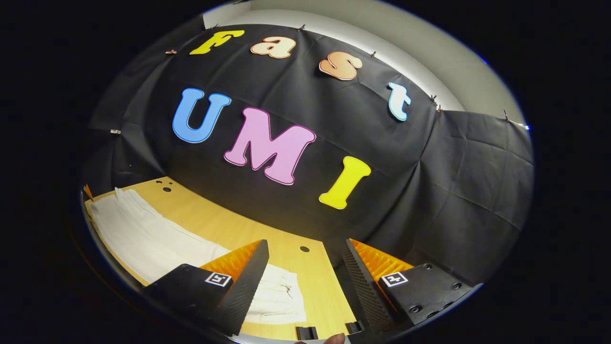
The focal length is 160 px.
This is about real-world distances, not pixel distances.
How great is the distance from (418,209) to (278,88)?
107.6 centimetres

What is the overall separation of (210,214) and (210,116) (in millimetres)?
557

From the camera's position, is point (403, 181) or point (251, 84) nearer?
point (251, 84)

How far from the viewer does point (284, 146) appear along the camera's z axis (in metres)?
0.674

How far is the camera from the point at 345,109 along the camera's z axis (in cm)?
64.8

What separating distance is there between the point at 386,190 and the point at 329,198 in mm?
353

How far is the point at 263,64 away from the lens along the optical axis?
0.545 metres

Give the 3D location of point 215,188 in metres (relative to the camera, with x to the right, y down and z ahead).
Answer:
(-0.487, 0.076, 0.708)

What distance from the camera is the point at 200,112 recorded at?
559 mm

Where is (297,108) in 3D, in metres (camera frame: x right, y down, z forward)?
(-0.043, -0.344, 0.630)

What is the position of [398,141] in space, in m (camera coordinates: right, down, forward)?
(0.505, -0.217, 0.717)

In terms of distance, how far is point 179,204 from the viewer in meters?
0.566

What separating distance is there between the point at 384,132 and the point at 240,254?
2.699 ft

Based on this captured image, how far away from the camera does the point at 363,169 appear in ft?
2.390

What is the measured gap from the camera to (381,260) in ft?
0.287

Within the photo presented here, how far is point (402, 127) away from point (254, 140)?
785mm

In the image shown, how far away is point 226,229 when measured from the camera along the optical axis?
61.8cm

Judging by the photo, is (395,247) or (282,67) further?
(395,247)

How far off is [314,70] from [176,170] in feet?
3.176

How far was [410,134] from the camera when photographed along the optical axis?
28.15 inches
